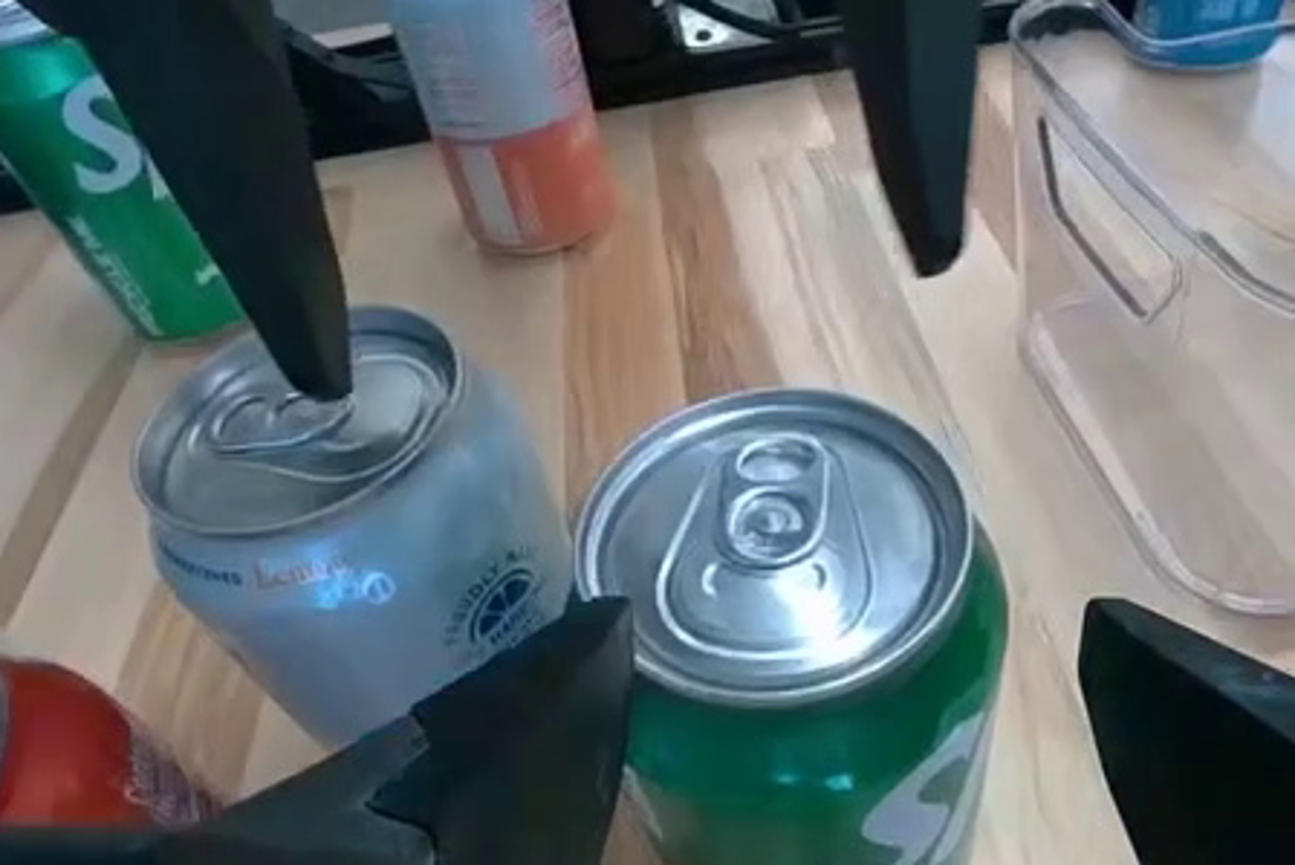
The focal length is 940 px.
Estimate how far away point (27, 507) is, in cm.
33.0
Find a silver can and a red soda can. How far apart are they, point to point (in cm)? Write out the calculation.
Silver can: pixel (359, 533), depth: about 13.9 cm
Red soda can: pixel (481, 21), depth: about 33.1 cm
Offset across the image: about 17.6 cm
Depth offset = 33.1 - 13.9 = 19.2 cm
Straight-line distance = sqrt(offset across the image^2 + depth offset^2) = sqrt(17.6^2 + 19.2^2) = 26.0 cm
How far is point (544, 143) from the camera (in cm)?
36.8
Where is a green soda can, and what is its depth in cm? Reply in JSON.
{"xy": [784, 536], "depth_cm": 12.1}
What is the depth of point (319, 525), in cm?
13.9
